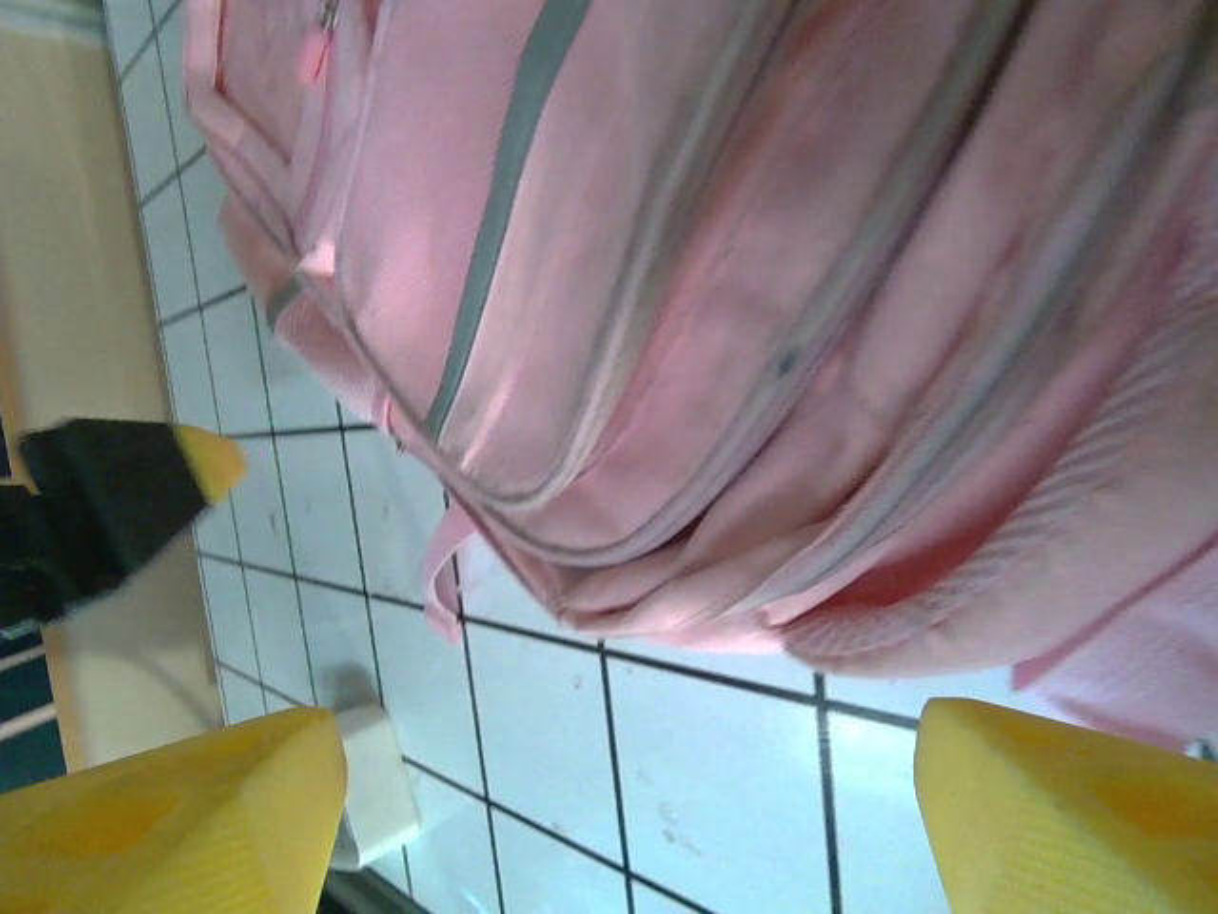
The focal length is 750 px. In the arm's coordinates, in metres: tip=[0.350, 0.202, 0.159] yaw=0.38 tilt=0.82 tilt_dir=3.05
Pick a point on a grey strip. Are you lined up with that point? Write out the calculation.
Grey strip: pixel (556, 29)
Going straight down, the gripper lands at: (914, 589)
Gap right in the image: about -0.067 m
Gap up in the image: about 0.119 m
Image right, in the arm's axes = (cos(yaw), sin(yaw)) = (cos(0.38), sin(0.38)) = (0.929, 0.371)
Image up, in the arm's axes = (-sin(yaw), cos(yaw)) = (-0.371, 0.929)
Move = gap right * image right + gap up * image up = -0.067 * (0.929, 0.371) + 0.119 * (-0.371, 0.929) = (-0.106, 0.086) m
Target = tip + move = (0.350, 0.202) + (-0.106, 0.086) = (0.244, 0.288) m
Length of the move = sqrt((-0.106)^2 + 0.086^2) = 0.136 m
Lined up (within 0.02 m)? 0.136 >= 0.02, so no
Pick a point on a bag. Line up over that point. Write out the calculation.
Bag: pixel (788, 318)
Going straight down, the gripper lands at: (914, 589)
Gap right in the image: about -0.024 m
Gap up in the image: about 0.056 m
Image right, in the arm's axes = (cos(yaw), sin(yaw)) = (cos(0.38), sin(0.38)) = (0.929, 0.371)
Image up, in the arm's axes = (-sin(yaw), cos(yaw)) = (-0.371, 0.929)
Move = gap right * image right + gap up * image up = -0.024 * (0.929, 0.371) + 0.056 * (-0.371, 0.929) = (-0.043, 0.043) m
Target = tip + move = (0.350, 0.202) + (-0.043, 0.043) = (0.307, 0.245) m
Length of the move = sqrt((-0.043)^2 + 0.043^2) = 0.061 m
Already lined up (within 0.02 m)? 0.061 >= 0.02, so no
